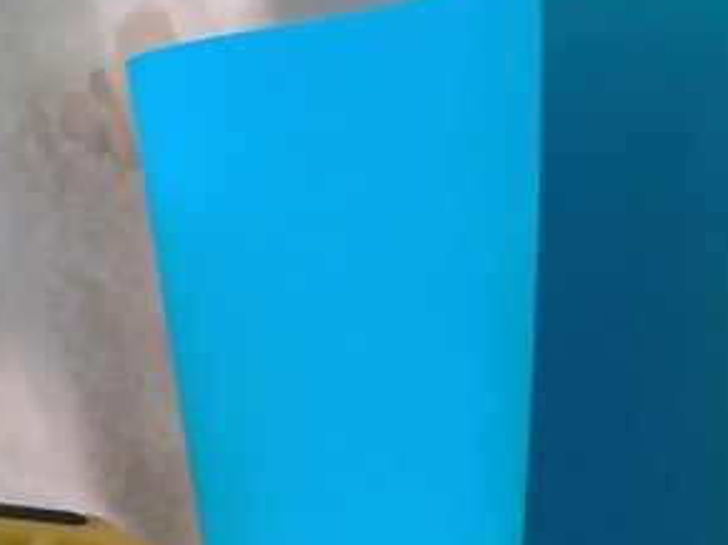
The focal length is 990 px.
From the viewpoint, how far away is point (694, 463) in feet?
0.33

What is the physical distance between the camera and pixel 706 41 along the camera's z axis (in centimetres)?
9.3

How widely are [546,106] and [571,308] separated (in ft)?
0.07

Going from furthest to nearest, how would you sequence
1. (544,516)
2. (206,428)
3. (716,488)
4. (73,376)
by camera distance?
(73,376) > (206,428) > (544,516) > (716,488)

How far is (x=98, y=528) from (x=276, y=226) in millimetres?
81

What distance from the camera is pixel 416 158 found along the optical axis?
0.422 feet

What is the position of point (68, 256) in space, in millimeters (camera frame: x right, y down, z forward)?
(-66, -3, 237)

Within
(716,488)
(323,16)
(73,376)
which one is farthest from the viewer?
(73,376)

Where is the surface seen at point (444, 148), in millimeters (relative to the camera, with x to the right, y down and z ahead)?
(10, -15, 124)

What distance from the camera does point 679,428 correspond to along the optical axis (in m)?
0.10

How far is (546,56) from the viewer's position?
0.360 ft

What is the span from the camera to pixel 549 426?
0.12 metres

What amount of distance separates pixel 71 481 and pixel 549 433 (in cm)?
18.6

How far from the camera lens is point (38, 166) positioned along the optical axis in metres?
0.24

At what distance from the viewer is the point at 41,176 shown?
241 mm

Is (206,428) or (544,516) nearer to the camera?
(544,516)

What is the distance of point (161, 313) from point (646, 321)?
0.400ft

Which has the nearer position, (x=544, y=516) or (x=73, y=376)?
(x=544, y=516)

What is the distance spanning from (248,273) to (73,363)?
101 mm

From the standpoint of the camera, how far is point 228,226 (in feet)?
0.55

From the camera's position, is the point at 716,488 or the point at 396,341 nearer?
the point at 716,488

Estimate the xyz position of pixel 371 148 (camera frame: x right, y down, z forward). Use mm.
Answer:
(1, -16, 135)
